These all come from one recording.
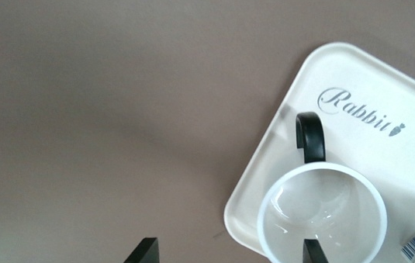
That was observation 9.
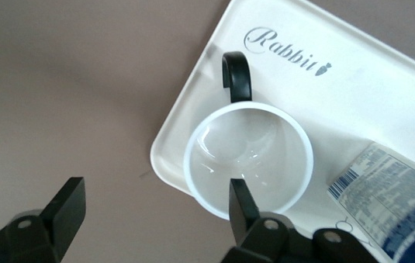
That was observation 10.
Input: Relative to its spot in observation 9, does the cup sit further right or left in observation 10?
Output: left
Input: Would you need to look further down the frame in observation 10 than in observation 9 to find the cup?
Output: no
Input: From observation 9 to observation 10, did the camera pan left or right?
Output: right
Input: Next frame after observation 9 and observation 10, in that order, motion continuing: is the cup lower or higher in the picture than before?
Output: higher
